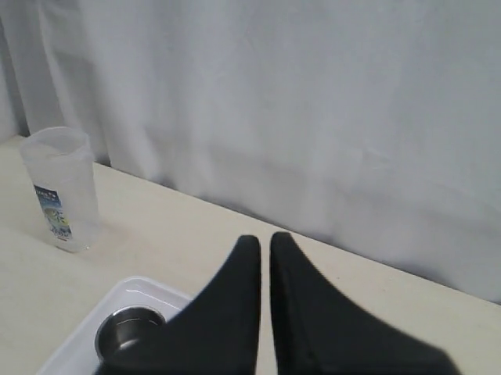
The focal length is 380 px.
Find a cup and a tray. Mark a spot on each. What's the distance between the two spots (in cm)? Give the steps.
Cup: pixel (56, 176), depth ≈ 49.5 cm
Tray: pixel (75, 358), depth ≈ 45.3 cm
Gap in the image plane ≈ 21.7 cm
Depth gap = 49.5 − 45.3 = 4.2 cm
Distance = √(gap in the image plane² + depth gap²) = √(21.7² + 4.2²) = 22.1 cm
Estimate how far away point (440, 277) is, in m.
0.60
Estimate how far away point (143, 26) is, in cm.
55.1
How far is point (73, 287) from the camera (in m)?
0.53
